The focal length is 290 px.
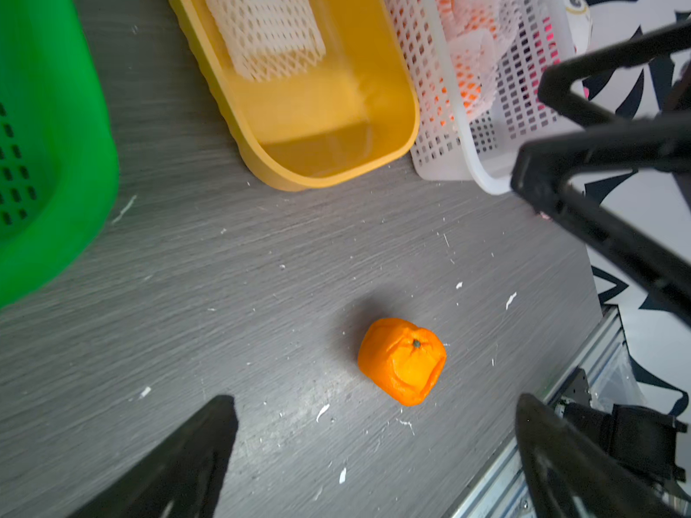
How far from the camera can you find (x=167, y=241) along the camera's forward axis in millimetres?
217

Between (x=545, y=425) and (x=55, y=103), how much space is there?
201 millimetres

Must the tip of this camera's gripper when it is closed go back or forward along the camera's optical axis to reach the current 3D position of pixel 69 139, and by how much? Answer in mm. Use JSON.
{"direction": "forward", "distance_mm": 25}

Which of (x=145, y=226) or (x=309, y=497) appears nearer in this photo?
(x=145, y=226)

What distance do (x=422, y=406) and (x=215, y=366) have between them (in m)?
0.217

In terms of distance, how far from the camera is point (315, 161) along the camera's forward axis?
0.886ft

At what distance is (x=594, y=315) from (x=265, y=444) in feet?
2.066

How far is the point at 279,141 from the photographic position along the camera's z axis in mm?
256

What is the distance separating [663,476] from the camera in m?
0.303

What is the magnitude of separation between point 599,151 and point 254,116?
0.244 metres

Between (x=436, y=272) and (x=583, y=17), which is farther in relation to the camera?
(x=583, y=17)

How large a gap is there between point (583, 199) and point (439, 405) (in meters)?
0.310

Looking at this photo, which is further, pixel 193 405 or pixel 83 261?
pixel 193 405

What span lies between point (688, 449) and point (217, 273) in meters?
0.516

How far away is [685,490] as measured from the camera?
29.1 cm

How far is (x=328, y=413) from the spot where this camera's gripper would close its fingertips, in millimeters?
190

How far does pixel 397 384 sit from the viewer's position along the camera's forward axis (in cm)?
23.8

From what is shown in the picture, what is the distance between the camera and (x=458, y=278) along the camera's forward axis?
0.358 m

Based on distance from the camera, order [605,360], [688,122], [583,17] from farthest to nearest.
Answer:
[605,360] > [583,17] > [688,122]

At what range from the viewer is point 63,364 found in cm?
18.9

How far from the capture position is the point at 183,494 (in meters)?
0.082

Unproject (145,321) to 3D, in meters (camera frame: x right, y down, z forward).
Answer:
(-0.133, 0.039, 0.208)

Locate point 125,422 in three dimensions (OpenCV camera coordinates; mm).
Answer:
(-140, 98, 201)

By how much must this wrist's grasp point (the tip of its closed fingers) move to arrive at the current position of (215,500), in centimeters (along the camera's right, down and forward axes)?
(-4.7, 2.1, -0.3)

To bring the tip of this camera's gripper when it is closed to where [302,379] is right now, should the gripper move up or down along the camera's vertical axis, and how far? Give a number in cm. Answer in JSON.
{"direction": "down", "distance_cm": 4.9}

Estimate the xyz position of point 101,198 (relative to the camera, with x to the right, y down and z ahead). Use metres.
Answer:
(-0.100, -0.024, 0.127)

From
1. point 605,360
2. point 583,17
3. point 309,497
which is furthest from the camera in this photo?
point 605,360
